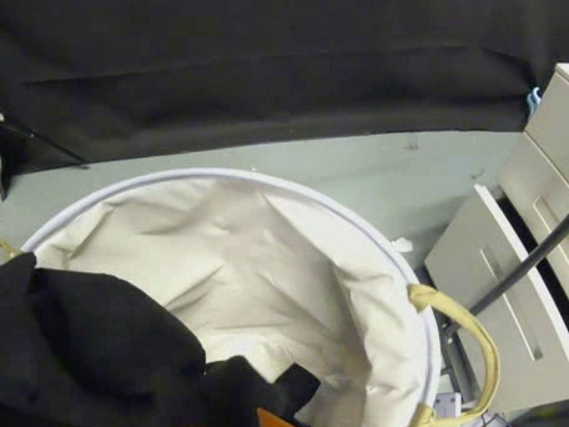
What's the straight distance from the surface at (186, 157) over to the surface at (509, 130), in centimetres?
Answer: 112.9 centimetres
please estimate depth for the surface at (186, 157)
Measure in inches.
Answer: 40.8 inches
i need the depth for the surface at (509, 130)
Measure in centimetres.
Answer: 127.5 centimetres
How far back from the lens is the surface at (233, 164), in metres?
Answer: 1.033 metres
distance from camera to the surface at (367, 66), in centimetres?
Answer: 99.7 centimetres
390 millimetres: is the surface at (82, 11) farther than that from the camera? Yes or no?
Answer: yes
